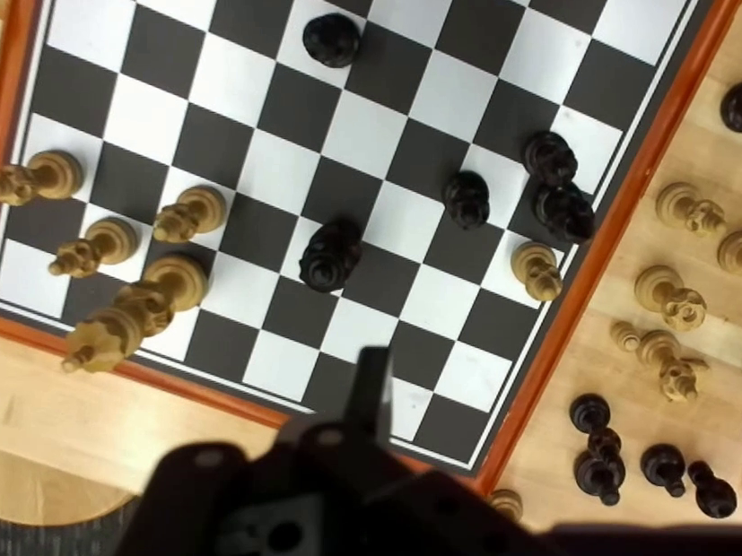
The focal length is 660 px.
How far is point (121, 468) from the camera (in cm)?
47.2
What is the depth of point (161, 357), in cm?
42.5
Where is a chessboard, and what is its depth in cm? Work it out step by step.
Pixel: (160, 80)
Endpoints: (1, 52), (620, 235)
Apparent span = √((620 − 1)² + (235 − 52)²) = 645 px
Real span ≈ 37.4 cm
Distance = focal length × real span ÷ apparent span = 660 × 37.4 ÷ 645 = 38.3 cm
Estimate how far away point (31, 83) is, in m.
0.37
